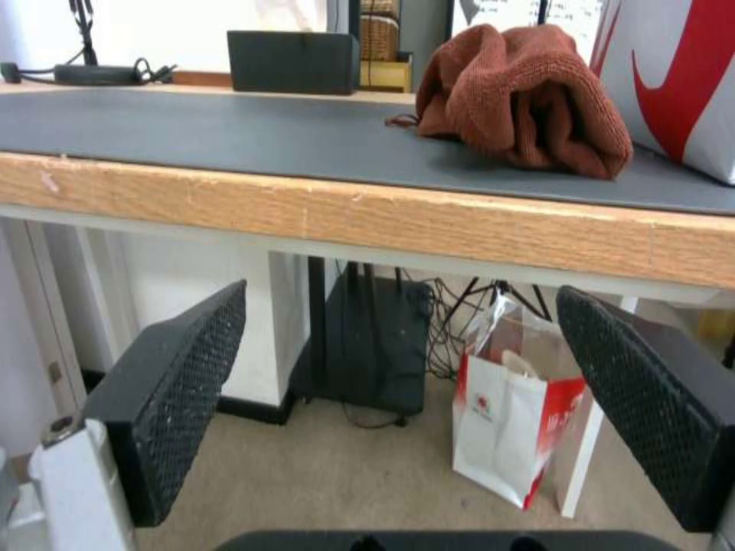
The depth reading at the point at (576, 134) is 8.1 inches.
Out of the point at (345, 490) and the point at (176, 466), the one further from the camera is the point at (345, 490).
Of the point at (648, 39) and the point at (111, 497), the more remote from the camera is the point at (648, 39).
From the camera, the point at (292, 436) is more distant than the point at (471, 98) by 35.3 inches.
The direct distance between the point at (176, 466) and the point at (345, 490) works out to 37.6 inches.
